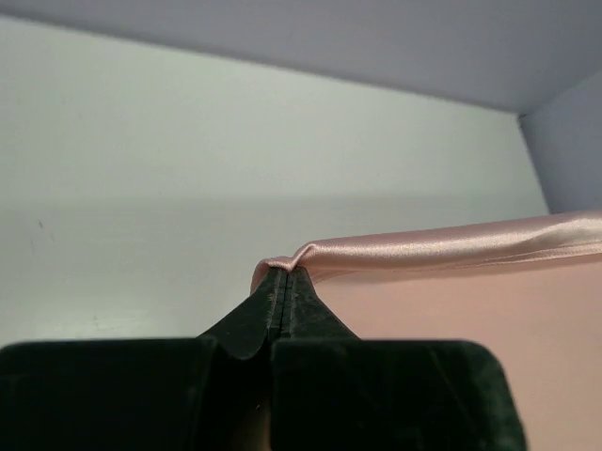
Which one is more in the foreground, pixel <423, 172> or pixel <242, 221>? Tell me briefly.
Pixel <242, 221>, it seems.

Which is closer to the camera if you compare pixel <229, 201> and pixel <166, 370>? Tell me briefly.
That's pixel <166, 370>.

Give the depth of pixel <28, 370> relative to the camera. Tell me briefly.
The camera is 0.032 meters from pixel <28, 370>.

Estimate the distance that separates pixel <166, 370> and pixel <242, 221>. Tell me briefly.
~0.504 meters

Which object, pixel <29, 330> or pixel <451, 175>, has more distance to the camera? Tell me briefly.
Pixel <451, 175> is more distant.

